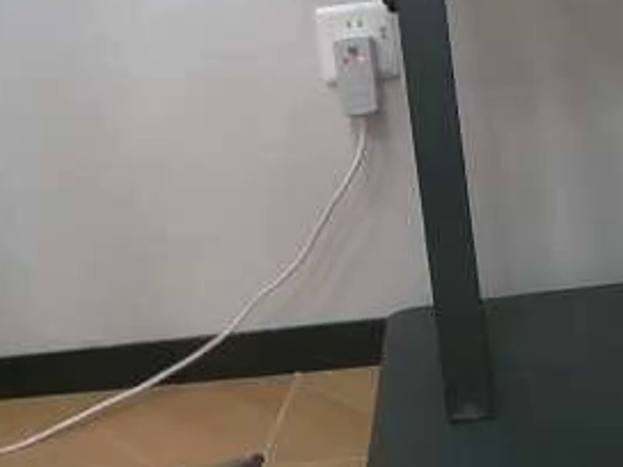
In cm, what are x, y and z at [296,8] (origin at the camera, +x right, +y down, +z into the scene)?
(-1.4, -25.2, 102.3)

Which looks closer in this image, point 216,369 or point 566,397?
point 566,397

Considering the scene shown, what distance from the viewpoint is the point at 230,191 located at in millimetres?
1096

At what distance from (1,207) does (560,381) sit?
2.367ft

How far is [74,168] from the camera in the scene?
1.12 metres

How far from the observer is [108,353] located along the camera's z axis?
3.866 ft

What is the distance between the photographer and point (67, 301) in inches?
46.27

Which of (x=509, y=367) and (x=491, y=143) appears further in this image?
(x=491, y=143)

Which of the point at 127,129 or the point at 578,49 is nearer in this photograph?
the point at 578,49

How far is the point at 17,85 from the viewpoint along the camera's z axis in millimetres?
1106

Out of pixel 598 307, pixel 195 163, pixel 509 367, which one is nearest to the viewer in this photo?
pixel 509 367

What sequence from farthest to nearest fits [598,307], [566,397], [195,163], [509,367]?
[195,163]
[598,307]
[509,367]
[566,397]

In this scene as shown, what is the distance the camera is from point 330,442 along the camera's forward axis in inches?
37.07

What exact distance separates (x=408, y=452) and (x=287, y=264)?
1.398ft

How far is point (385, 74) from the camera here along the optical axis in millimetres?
1014

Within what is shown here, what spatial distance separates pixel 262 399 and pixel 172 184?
27.9cm

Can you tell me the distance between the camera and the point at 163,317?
1.16 meters

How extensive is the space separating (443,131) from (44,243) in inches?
24.19

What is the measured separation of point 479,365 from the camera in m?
0.74

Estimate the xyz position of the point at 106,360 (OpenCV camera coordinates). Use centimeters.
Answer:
(-25.7, 16.3, 118.0)

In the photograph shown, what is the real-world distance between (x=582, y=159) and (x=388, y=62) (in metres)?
0.25

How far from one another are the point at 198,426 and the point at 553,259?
0.46 meters

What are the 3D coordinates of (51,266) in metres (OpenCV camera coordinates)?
(-0.319, 0.042, 1.165)
